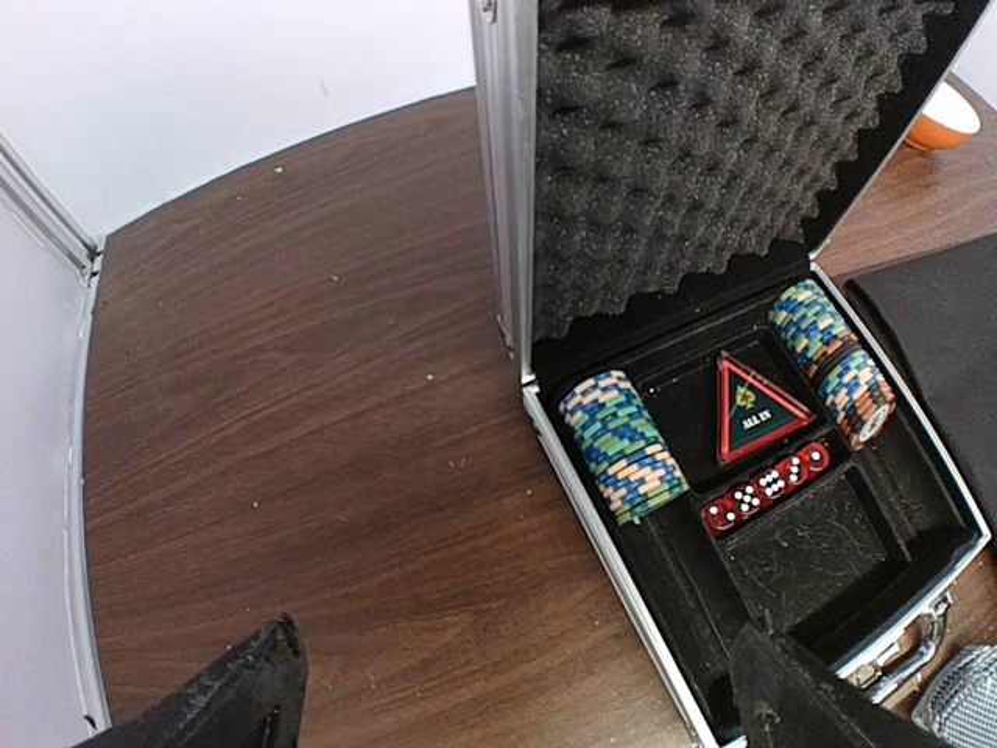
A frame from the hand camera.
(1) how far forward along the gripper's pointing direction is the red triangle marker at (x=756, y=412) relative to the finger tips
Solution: Around 7.1 in forward.
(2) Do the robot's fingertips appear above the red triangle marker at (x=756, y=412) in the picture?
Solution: No.
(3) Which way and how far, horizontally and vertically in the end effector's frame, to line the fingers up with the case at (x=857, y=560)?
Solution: In gripper coordinates, pointing the fingers straight at the case at (x=857, y=560) calls for a shift of 7.4 in to the right and 3.9 in down.
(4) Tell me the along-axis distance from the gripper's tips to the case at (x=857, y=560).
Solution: Still 4.5 in.
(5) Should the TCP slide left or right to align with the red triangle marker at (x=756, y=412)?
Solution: My answer: right.
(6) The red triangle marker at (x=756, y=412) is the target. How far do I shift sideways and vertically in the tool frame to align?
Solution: The gripper should go 5.2 in to the right and 1.6 in down.
